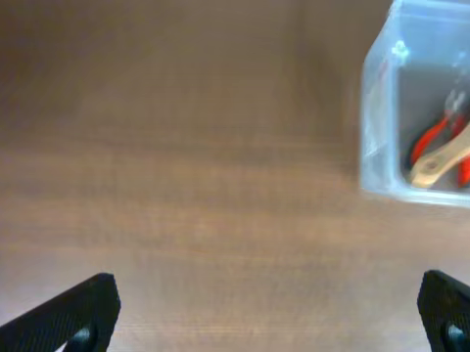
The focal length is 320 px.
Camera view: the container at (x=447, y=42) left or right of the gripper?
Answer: right
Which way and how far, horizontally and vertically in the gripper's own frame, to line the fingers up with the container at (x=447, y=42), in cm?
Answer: right 18.8 cm; up 5.3 cm
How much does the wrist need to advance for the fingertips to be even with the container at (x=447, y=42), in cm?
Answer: 29.3 cm
